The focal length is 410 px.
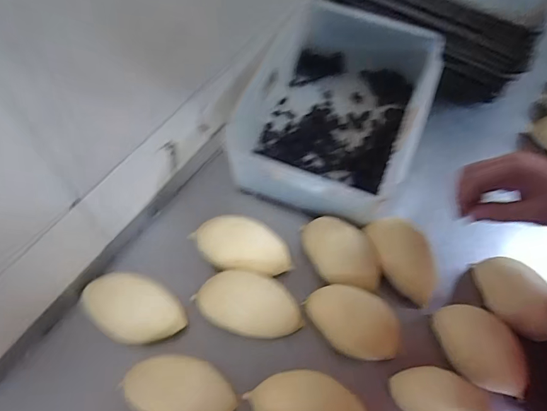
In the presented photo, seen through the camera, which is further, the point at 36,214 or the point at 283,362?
the point at 283,362

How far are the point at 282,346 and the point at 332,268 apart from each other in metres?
0.123

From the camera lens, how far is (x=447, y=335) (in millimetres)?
482

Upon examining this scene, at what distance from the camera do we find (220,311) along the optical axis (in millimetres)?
492

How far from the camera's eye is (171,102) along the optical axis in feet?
1.770

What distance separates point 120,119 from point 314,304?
1.038 feet

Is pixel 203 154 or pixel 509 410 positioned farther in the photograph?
pixel 203 154

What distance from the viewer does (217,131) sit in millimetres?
642

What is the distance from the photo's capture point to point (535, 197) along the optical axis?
0.437 metres

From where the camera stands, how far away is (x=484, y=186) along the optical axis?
45.7 centimetres

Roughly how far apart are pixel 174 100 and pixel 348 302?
0.344 meters

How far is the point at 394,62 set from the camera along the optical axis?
74.7 cm

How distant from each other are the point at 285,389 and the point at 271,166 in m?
0.267

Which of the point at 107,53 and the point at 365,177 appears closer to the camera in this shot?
the point at 107,53

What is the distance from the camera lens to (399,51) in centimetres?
73.0

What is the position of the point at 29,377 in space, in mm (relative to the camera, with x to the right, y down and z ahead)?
(-301, 212, 486)

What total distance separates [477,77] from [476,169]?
38.1 centimetres

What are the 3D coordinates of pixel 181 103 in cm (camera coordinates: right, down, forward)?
(-12.1, -13.3, 55.3)

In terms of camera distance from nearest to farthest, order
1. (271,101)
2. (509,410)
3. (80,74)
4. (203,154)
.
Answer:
(80,74) → (509,410) → (203,154) → (271,101)

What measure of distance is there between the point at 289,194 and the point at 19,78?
324 millimetres

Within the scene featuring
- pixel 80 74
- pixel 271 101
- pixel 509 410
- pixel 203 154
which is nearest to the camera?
pixel 80 74

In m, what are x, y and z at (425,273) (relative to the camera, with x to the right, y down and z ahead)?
(0.202, 0.090, 0.528)

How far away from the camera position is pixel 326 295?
0.510 meters
